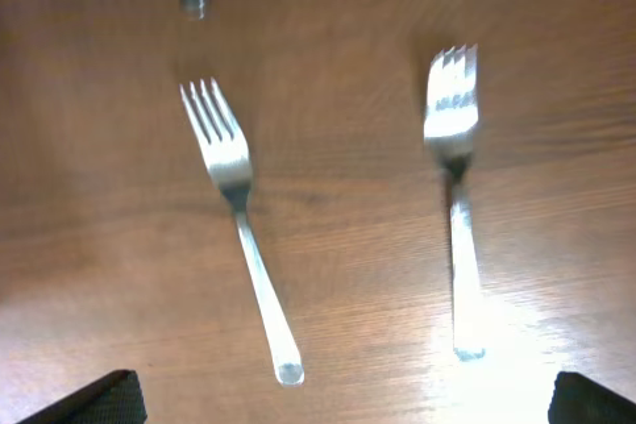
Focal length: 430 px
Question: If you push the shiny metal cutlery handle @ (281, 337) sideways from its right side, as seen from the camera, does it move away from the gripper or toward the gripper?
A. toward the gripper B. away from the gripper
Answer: B. away from the gripper

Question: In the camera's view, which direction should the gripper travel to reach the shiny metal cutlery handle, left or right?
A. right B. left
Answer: B. left

